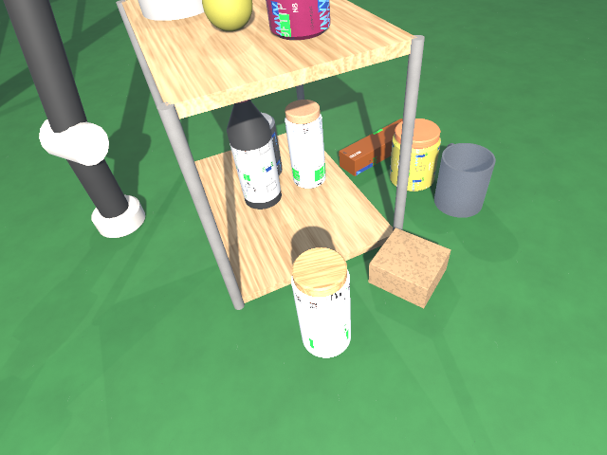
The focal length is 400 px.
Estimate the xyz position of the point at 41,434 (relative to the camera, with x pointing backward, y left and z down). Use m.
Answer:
(-0.487, 0.309, 0.245)

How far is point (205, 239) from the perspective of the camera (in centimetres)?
69.0

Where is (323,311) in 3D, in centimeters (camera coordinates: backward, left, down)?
(-43.5, -2.2, 9.1)

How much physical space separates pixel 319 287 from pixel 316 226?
26.0 cm

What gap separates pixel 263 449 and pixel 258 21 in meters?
0.506

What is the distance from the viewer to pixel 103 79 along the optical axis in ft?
3.919

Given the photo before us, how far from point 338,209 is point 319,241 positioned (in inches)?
3.07

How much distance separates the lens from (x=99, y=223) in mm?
693

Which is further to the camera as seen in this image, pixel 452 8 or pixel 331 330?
pixel 452 8

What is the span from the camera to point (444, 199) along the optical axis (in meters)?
0.663

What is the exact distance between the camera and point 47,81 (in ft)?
1.786

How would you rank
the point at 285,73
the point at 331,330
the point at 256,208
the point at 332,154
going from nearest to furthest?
the point at 285,73 → the point at 331,330 → the point at 256,208 → the point at 332,154

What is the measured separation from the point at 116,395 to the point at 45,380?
0.106m

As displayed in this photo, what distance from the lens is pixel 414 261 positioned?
55.6cm

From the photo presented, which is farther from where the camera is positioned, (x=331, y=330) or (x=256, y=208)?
(x=256, y=208)

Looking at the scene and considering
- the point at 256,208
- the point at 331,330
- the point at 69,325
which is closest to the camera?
the point at 331,330

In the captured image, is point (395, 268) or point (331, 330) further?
point (395, 268)

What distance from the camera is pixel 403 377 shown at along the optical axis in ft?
1.604

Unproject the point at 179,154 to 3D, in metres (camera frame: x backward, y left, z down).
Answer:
(-0.393, 0.119, -0.070)

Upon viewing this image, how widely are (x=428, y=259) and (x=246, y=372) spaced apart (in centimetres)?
28.7

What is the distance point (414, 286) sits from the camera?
1.750ft

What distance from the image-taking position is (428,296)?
0.544 metres

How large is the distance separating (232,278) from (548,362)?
0.410 meters
